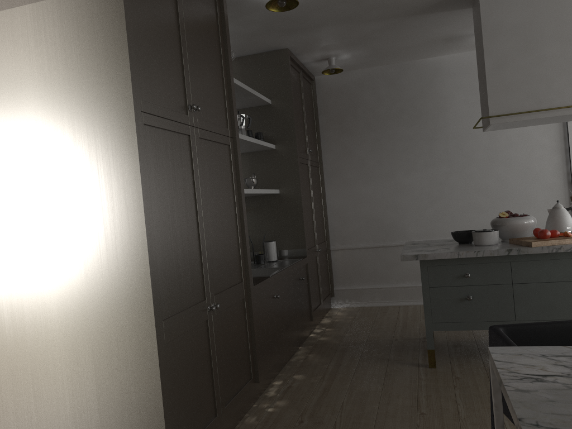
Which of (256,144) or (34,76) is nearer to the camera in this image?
(34,76)

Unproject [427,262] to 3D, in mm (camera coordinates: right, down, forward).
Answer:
(871, 297, 3046)

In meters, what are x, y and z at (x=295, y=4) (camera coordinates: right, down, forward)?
(0.06, -1.24, 2.92)

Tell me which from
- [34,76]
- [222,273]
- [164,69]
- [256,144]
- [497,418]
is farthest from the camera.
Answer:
[256,144]

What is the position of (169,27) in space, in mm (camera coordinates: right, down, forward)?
(-506, -811, 2151)

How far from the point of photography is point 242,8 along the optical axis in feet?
10.5

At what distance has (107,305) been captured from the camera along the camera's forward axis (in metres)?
1.83

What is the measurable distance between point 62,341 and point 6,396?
1.19 ft

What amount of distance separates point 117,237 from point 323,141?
11.5 ft

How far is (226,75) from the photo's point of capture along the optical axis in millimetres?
2733

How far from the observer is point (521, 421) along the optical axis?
1053 millimetres

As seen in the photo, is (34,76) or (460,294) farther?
(460,294)

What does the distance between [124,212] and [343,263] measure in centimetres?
351

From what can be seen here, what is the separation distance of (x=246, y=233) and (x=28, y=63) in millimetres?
1341

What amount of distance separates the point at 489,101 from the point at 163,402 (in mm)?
2625

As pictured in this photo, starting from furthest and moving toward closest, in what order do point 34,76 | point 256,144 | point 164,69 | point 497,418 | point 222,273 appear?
1. point 256,144
2. point 222,273
3. point 164,69
4. point 34,76
5. point 497,418

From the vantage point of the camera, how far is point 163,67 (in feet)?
6.80

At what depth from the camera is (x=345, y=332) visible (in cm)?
408

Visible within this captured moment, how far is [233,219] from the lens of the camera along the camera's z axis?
2.67 meters

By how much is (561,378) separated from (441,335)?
2.58 m

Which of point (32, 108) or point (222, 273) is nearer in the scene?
point (32, 108)

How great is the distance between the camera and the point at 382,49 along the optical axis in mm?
4347

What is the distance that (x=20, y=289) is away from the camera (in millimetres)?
1938
